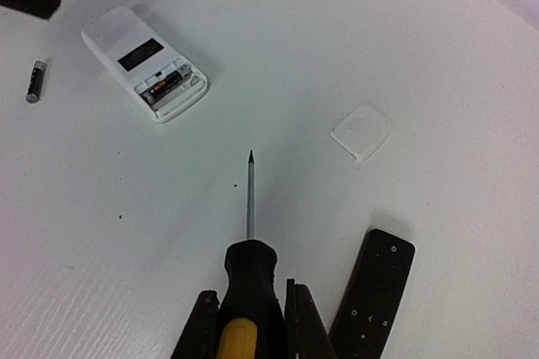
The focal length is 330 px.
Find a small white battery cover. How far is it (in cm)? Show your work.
Position in the image: (364, 130)
Edges: (348, 115), (378, 147)
Size in pixels = √((378 - 348)² + (147 - 115)²) = 44 px
True size ≈ 3.6 cm
Distance = focal length · true size / size in pixels = 330 · 3.6 / 44 = 27.0 cm
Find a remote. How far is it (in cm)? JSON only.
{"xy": [367, 310], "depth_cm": 18.4}
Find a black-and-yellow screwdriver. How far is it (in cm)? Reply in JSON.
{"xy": [251, 323], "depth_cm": 7.3}
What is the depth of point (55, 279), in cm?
18.6
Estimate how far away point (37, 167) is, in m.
0.223
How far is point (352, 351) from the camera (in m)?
0.170
